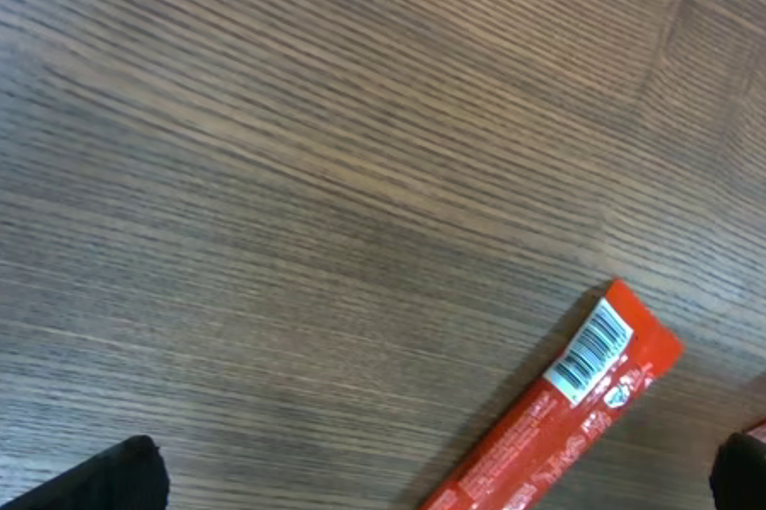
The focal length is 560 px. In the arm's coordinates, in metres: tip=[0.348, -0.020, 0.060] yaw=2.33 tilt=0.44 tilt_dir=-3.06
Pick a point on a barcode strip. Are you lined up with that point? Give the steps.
Barcode strip: at (596, 348)
Spot straight below the gripper: (370, 354)
Gap right in the image: about 0.071 m
Gap up in the image: about 0.000 m
Image right, in the arm's axes = (cos(yaw), sin(yaw)) = (cos(2.33), sin(2.33)) = (-0.688, 0.725)
Image up, in the arm's axes = (-sin(yaw), cos(yaw)) = (-0.725, -0.688)
Move = gap right * image right + gap up * image up = 0.071 * (-0.688, 0.725) + 0.000 * (-0.725, -0.688) = (-0.049, 0.051) m
New position = tip + move = (0.348, -0.020) + (-0.049, 0.051) = (0.299, 0.031) m
Distance to move = sqrt((-0.049)^2 + 0.051^2) = 0.071 m
Lined up (within 0.02 m)? 0.071 >= 0.02, so no
